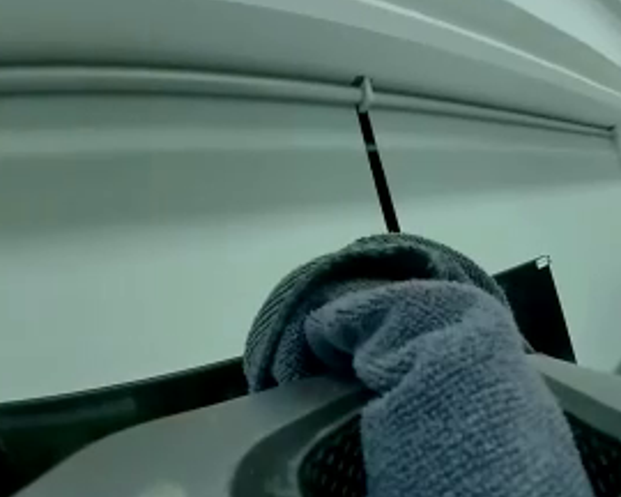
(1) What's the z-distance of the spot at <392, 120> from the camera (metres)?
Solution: 0.899 metres
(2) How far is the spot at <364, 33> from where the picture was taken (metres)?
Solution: 0.681 metres
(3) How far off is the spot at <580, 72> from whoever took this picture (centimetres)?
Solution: 114.9 centimetres
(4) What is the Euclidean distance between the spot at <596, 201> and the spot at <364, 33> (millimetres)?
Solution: 1291 millimetres
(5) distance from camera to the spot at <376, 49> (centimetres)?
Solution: 73.6 centimetres
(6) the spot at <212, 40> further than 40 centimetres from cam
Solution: yes
